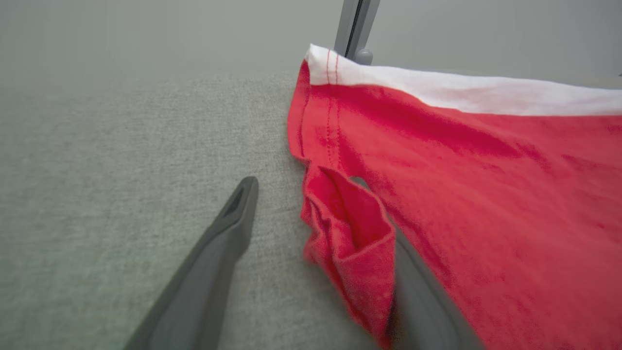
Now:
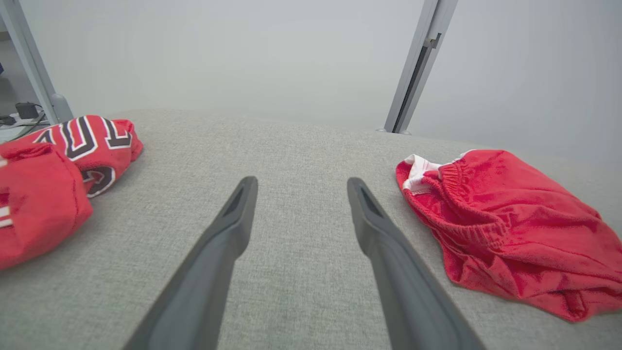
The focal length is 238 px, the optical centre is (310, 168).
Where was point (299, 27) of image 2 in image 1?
out of view
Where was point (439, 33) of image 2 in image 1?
out of view
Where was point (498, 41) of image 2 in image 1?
out of view
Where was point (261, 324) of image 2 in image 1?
out of view
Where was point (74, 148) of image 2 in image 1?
out of view
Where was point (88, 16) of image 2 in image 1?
out of view
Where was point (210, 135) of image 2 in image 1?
out of view
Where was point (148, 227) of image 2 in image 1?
out of view
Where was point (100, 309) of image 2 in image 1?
out of view
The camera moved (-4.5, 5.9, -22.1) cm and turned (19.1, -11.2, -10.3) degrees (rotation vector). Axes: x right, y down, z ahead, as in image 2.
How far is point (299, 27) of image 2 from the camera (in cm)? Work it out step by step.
Match in image 1: out of view, so can't triangulate
Estimated depth ≈ 55.2 cm
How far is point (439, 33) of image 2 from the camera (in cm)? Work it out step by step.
Match in image 1: out of view, so can't triangulate
Estimated depth ≈ 55.8 cm
